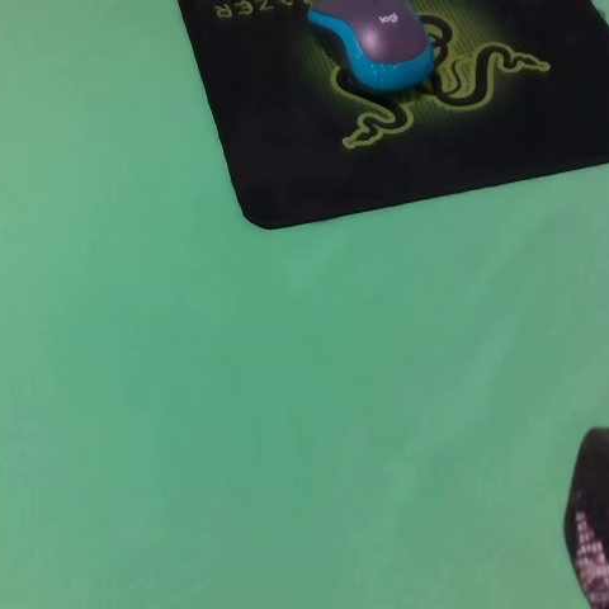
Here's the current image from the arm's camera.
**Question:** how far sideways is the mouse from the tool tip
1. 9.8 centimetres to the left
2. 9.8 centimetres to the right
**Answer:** 2. 9.8 centimetres to the right

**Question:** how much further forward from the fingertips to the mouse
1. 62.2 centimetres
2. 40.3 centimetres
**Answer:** 2. 40.3 centimetres

